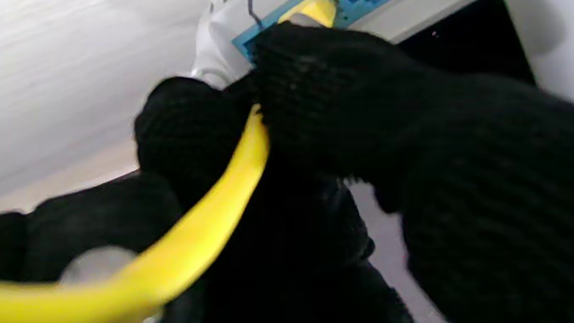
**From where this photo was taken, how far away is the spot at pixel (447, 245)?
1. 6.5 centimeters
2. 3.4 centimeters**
1

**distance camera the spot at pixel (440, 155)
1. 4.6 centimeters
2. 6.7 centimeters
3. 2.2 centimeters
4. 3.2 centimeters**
2

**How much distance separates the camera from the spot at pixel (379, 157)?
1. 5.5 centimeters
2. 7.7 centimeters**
2

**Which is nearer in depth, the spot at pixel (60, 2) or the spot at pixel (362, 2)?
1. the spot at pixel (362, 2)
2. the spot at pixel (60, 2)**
1

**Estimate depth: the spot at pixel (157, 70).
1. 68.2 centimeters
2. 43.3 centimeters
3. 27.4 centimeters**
3

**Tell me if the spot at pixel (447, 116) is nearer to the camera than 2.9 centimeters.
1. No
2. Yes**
1

